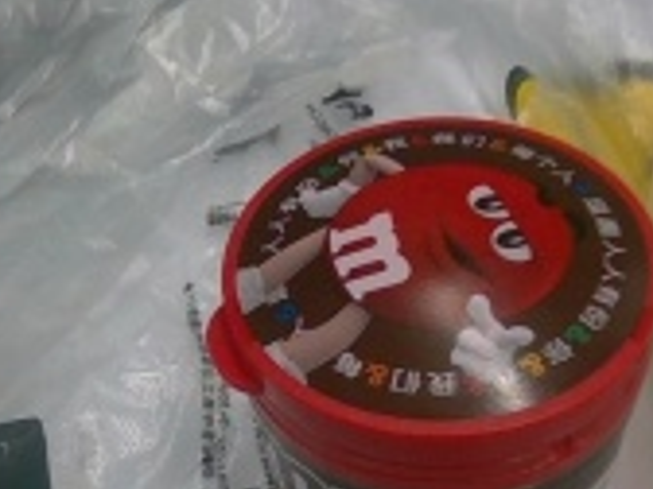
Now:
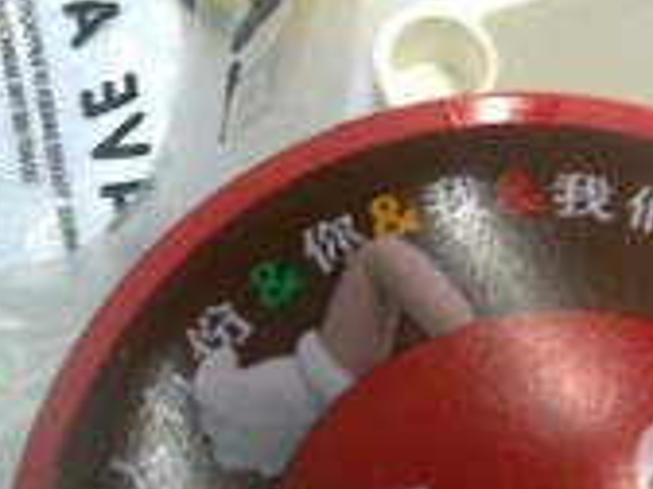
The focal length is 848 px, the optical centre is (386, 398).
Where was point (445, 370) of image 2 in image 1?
moved
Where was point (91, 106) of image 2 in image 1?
hidden
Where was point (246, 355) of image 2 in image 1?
moved
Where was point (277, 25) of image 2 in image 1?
out of view
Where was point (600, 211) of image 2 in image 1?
moved
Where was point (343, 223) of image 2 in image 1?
moved
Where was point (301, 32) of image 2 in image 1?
out of view
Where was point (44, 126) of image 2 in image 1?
hidden
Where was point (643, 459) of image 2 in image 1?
moved
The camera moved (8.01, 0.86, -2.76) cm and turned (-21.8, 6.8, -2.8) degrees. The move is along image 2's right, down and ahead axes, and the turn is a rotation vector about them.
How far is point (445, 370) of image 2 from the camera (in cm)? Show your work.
Same point in image 1: it moved, so can't triangulate
Depth by eye: about 4.6 cm
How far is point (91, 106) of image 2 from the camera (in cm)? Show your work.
Same point in image 1: hidden, so can't triangulate
Depth by eye: about 20.9 cm
